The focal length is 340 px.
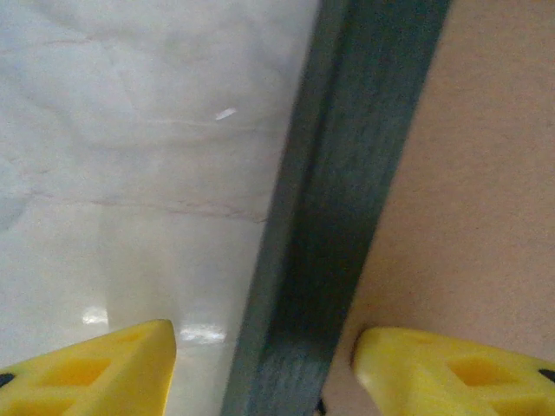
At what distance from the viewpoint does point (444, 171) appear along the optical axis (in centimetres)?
8.6

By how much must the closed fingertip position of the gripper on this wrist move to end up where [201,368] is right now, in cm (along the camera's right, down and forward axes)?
(-2.3, 1.4, 1.1)

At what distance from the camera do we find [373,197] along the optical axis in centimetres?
7.0

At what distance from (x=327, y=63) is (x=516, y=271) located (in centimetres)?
8.7

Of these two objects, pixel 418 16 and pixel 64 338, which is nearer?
pixel 418 16

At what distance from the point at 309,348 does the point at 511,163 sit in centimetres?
7.1

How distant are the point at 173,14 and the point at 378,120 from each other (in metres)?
0.050

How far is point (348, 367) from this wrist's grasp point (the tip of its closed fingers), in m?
0.025

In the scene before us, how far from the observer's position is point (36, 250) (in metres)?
0.086

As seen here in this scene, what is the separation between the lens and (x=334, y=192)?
68mm

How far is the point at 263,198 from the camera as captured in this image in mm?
90

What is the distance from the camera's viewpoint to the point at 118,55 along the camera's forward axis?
75mm

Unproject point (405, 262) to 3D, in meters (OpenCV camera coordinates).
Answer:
(0.036, 0.014, 0.092)

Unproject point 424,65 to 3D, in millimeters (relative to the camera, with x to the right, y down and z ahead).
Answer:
(29, -28, 65)

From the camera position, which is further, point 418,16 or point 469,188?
point 469,188

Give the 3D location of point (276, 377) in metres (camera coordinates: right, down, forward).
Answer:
(0.001, 0.039, 0.078)

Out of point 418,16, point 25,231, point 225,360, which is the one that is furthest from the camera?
point 225,360

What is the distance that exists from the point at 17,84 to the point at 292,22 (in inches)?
2.47

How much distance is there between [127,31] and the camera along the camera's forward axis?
0.074 m

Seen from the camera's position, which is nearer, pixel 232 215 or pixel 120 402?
pixel 120 402

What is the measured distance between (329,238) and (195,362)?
63mm

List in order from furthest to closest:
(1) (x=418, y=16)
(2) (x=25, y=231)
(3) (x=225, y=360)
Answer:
(3) (x=225, y=360) → (2) (x=25, y=231) → (1) (x=418, y=16)

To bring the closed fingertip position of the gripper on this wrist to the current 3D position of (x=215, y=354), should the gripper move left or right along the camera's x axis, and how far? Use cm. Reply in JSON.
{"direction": "left", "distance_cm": 1.8}

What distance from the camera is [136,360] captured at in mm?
70

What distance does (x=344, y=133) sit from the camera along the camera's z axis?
6.5cm

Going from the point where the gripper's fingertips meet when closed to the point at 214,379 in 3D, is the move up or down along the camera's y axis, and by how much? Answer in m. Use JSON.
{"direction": "down", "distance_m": 0.018}

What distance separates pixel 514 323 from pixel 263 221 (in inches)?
3.47
